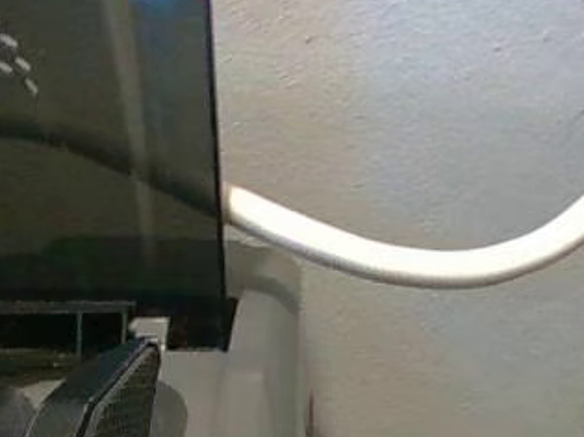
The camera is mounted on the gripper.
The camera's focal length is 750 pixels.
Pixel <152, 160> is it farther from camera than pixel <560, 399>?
No.
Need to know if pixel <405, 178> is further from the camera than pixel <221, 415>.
Yes.
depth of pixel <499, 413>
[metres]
Approx. 0.499 metres.
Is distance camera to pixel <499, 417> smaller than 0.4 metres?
No.
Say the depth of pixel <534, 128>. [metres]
Approx. 0.451 metres.
